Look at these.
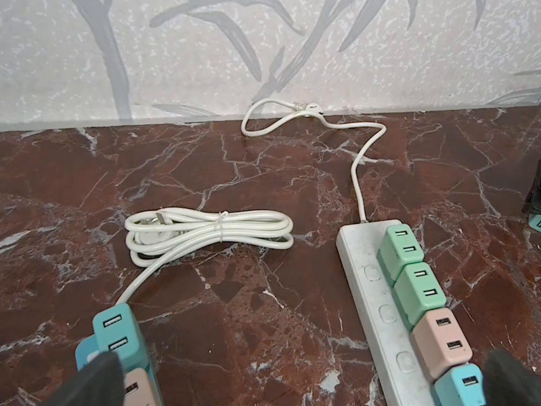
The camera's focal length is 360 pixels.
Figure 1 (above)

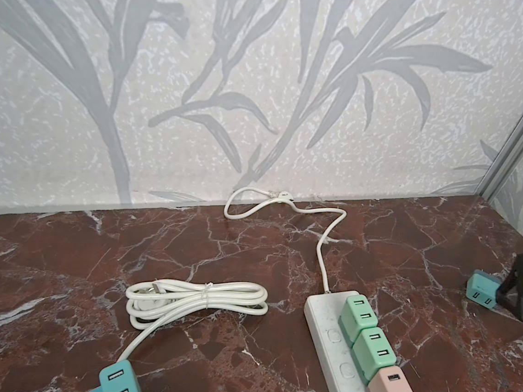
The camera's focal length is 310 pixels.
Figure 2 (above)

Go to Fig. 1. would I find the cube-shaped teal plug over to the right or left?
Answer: left
